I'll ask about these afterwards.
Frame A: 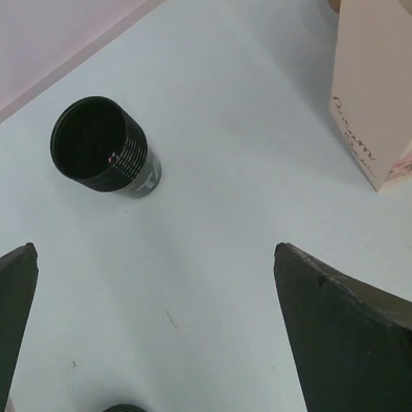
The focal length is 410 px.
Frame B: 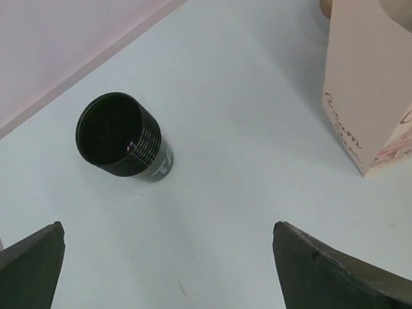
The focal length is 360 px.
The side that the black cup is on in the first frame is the left.
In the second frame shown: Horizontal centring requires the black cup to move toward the right.
